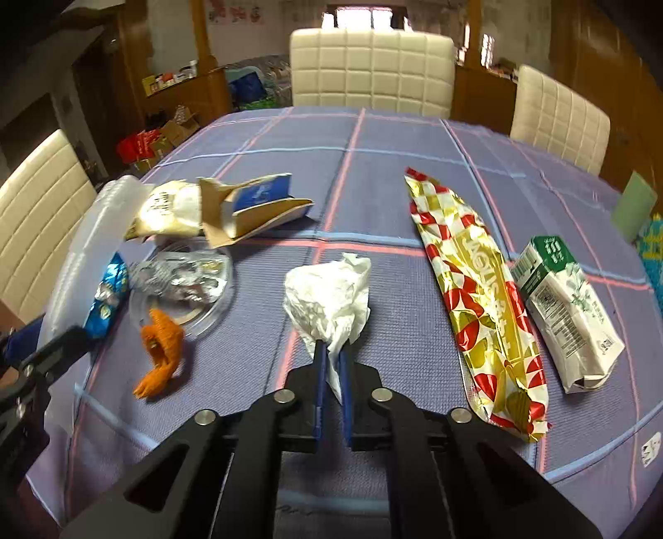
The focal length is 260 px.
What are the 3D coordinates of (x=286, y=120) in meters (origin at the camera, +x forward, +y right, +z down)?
(0.379, -0.078, -0.284)

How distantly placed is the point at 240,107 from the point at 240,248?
102.95 inches

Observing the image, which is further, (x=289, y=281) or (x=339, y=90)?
(x=339, y=90)

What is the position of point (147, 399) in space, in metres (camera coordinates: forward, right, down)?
(0.115, -0.114, 0.073)

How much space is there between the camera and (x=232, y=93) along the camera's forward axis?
189.8 cm

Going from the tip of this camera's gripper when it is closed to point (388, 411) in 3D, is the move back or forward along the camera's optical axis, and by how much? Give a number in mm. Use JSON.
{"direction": "back", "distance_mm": 59}

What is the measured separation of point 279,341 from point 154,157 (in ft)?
8.417

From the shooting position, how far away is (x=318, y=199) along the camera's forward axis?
0.720 feet

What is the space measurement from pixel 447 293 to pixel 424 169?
17.9 centimetres

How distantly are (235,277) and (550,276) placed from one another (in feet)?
0.681

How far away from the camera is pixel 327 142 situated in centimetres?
30.0

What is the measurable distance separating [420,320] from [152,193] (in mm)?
227

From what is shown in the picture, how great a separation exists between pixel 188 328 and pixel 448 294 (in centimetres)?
16.3

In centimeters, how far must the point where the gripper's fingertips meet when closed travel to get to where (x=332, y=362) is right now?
1.8

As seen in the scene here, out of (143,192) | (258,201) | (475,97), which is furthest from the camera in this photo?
(475,97)

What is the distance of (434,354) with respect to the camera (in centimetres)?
13.0

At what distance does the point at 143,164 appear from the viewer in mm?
1739

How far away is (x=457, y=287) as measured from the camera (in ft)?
0.459

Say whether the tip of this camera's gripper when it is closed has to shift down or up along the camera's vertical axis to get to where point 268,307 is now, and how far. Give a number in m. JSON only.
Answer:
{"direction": "up", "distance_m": 0.021}

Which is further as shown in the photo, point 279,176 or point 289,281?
point 279,176

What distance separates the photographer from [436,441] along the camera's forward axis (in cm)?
6.2

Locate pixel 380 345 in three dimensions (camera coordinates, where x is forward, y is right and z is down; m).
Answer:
(0.136, 0.027, 0.035)

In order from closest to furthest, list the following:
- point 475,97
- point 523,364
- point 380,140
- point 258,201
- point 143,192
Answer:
1. point 523,364
2. point 143,192
3. point 258,201
4. point 380,140
5. point 475,97

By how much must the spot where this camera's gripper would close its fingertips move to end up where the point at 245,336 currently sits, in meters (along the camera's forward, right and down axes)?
(0.013, -0.052, -0.005)

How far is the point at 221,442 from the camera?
61 mm

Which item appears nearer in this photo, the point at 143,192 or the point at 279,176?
the point at 143,192

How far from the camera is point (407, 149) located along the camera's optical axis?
11.26 inches
